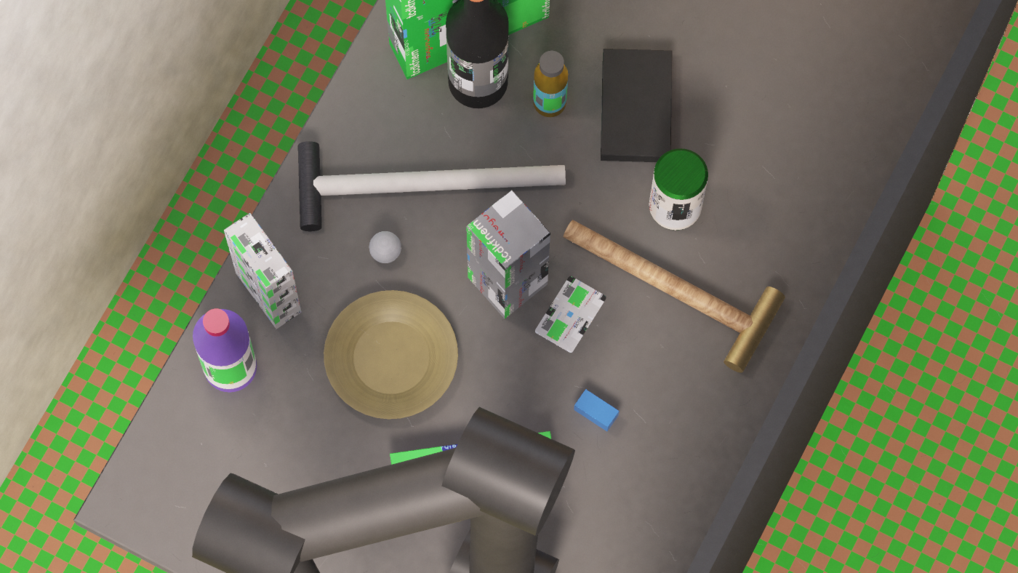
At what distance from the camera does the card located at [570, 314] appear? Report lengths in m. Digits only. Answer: 3.53
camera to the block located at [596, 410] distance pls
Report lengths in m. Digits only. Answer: 3.48
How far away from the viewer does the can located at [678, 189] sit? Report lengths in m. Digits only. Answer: 3.46
